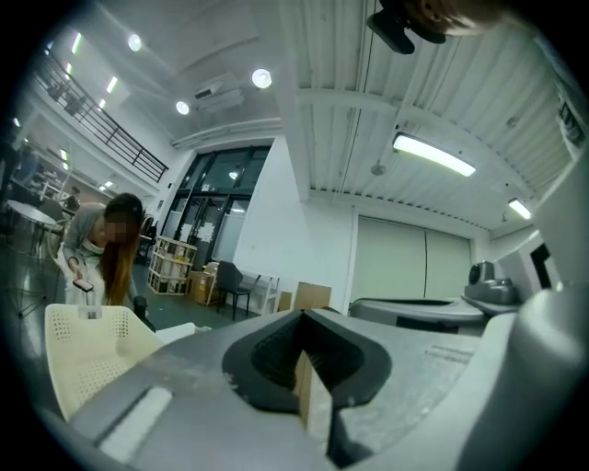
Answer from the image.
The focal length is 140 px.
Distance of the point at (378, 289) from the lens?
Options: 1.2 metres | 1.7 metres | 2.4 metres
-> 2.4 metres
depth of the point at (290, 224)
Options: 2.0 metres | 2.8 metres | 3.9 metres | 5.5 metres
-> 2.8 metres
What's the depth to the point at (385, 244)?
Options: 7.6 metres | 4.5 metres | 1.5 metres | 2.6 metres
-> 2.6 metres
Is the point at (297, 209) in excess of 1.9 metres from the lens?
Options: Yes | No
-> Yes
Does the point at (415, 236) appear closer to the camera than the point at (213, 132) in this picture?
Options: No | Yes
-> Yes
